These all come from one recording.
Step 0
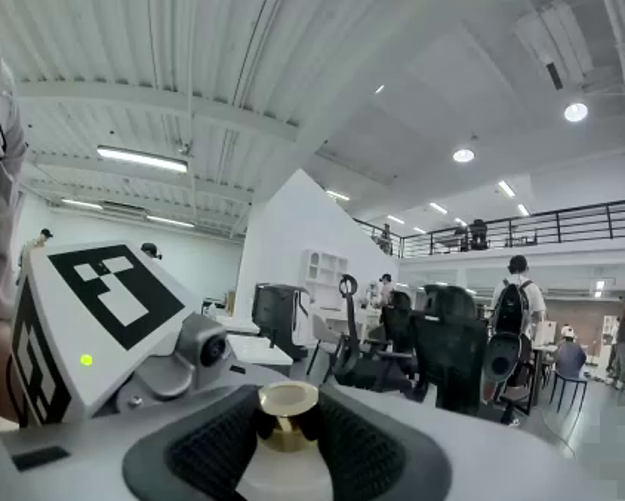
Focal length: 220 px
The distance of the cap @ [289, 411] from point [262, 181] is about 3.23m.
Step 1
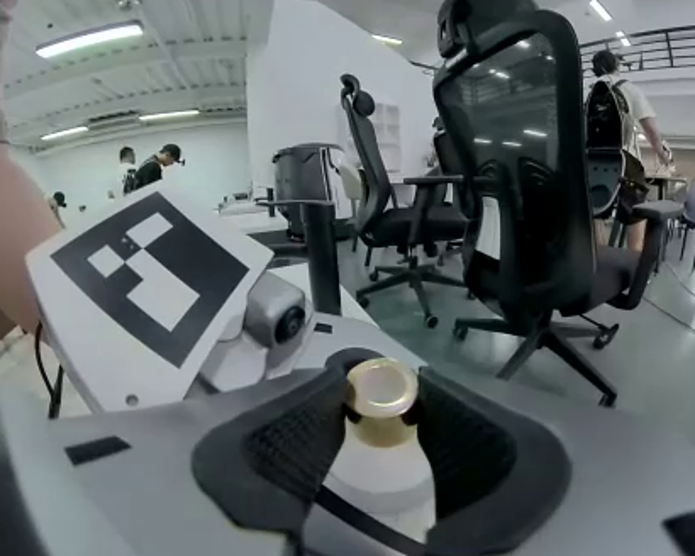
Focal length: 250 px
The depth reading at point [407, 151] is 3.80m.
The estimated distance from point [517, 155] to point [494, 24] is 0.30m.
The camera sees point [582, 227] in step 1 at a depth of 0.39m.
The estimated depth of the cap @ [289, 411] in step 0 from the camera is 0.09m.
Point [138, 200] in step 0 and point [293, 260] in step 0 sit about 3.77m from each other.
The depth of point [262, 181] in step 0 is 3.07m.
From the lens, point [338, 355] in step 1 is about 0.14m away.
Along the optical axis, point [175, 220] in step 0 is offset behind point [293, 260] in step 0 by 0.80m.
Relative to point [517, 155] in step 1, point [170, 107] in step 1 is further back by 3.13m.
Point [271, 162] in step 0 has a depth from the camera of 2.67m.
